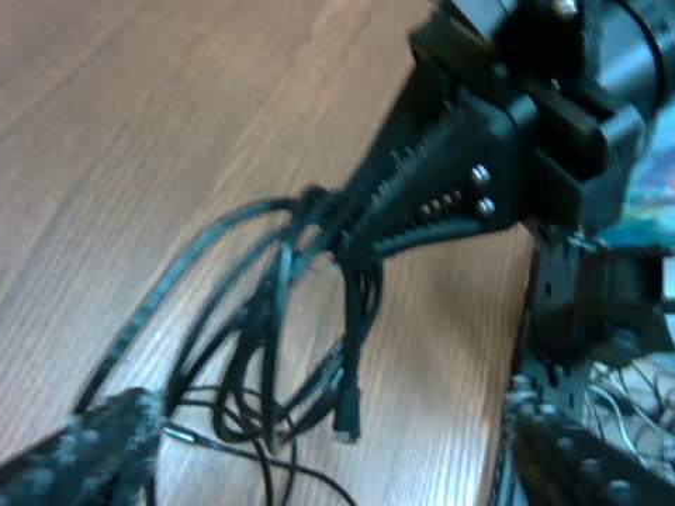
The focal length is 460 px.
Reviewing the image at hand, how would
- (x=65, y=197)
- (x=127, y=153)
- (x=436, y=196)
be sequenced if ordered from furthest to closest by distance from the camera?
(x=127, y=153), (x=65, y=197), (x=436, y=196)

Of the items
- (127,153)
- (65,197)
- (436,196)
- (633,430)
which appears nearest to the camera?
(436,196)

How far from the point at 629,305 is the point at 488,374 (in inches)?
6.50

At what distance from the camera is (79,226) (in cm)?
44.2

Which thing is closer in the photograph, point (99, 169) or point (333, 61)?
point (99, 169)

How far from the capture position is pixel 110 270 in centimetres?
43.0

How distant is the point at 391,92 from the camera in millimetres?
607

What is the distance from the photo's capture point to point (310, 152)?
21.11 inches

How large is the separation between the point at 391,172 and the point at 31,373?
1.200ft

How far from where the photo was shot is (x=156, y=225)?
45.9cm

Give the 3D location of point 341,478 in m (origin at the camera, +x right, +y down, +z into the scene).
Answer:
(0.003, 0.196, 0.394)

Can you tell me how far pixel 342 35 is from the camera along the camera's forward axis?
0.635 metres

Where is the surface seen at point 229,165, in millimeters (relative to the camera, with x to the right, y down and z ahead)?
(-119, -97, 507)

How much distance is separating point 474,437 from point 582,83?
14.61 inches

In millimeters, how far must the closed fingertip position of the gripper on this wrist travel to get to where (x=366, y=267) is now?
104

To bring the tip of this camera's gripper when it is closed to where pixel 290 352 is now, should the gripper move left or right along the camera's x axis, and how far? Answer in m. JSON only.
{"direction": "left", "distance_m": 0.044}

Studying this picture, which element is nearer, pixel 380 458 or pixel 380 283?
pixel 380 283

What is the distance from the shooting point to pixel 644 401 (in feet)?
4.486

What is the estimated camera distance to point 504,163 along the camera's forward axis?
161mm

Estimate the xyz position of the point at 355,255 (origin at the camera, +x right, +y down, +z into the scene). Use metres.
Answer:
(0.007, 0.001, 0.184)

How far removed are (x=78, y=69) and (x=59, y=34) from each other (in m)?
0.059

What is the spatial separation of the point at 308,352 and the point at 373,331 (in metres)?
0.069

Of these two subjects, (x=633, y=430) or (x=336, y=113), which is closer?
(x=336, y=113)

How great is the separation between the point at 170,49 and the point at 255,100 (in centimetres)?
12.4

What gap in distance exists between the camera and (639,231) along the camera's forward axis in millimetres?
1054

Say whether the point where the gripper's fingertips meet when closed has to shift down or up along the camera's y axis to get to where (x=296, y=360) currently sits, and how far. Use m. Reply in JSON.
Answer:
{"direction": "down", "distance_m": 0.067}

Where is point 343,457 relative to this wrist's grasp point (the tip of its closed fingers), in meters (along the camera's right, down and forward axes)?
(0.006, 0.147, 0.307)
